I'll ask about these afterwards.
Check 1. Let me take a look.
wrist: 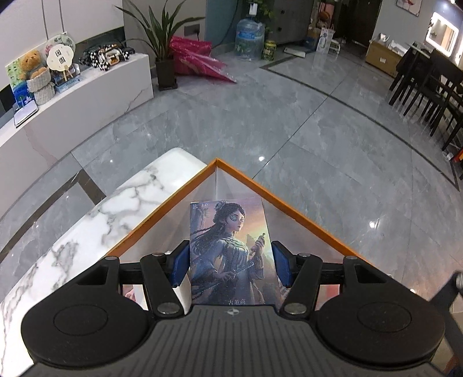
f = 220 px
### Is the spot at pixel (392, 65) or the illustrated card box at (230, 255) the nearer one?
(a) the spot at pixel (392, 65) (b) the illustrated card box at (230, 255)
b

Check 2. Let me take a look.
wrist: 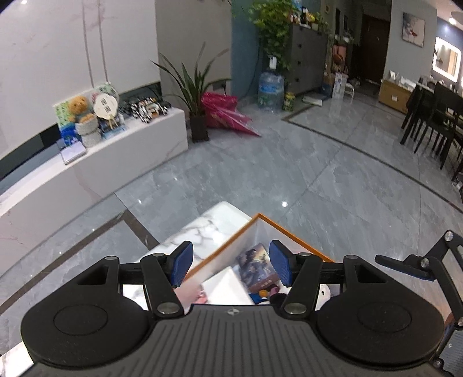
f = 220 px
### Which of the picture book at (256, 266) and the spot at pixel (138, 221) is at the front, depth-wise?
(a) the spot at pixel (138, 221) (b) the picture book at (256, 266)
b

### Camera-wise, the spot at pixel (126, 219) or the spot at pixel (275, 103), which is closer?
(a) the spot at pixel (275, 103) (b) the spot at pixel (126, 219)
b

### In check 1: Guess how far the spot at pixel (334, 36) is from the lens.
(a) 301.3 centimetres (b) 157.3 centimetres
a

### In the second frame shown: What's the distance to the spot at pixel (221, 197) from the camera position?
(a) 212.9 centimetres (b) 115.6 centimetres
b

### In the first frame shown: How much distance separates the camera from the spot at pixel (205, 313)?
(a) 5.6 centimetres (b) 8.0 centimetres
a

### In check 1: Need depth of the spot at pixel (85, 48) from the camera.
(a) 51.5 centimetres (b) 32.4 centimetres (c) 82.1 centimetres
c

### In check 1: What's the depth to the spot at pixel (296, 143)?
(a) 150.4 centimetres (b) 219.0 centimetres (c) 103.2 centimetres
c

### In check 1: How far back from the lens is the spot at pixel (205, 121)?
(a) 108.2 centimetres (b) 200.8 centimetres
a

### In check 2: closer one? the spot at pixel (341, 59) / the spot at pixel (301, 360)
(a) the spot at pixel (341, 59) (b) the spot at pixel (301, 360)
b

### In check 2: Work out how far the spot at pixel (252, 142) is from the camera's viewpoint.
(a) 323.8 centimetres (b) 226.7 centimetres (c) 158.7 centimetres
c

